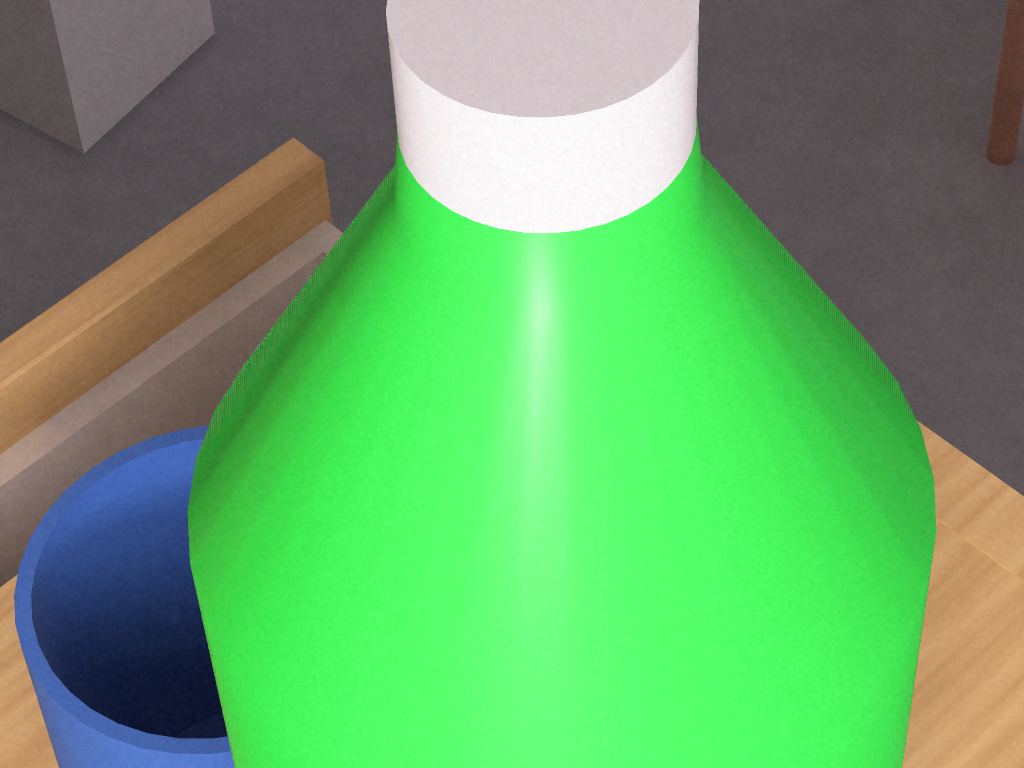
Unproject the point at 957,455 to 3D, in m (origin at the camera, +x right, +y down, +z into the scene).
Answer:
(0.100, 0.016, 0.616)

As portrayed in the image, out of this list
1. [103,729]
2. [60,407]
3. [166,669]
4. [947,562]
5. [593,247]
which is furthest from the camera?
[60,407]

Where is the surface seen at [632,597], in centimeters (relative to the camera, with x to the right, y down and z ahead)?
(1.3, 2.2, 28.7)

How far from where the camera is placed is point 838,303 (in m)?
2.53

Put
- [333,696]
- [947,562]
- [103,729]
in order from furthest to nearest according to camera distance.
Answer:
[947,562] → [103,729] → [333,696]

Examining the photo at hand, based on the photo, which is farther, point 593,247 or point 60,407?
point 60,407

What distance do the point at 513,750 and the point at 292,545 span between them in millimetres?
33

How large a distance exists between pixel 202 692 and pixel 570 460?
30.1cm

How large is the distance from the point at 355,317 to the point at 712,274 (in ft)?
0.12

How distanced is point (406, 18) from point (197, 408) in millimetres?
461

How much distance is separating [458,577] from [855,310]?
226.5 centimetres

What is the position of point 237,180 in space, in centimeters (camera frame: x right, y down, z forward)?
(-7.0, -5.2, 70.5)

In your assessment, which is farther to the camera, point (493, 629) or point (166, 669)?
point (166, 669)

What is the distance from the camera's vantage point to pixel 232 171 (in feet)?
8.75

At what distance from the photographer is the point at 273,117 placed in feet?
8.89

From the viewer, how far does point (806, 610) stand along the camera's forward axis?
0.30 meters

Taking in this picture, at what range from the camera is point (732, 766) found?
29.8 cm

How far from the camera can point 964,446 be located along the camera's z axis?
2425 millimetres

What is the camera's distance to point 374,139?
2686 mm

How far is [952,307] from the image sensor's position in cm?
252.6

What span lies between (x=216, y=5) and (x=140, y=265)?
2.17m

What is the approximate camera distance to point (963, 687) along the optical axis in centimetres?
57.8
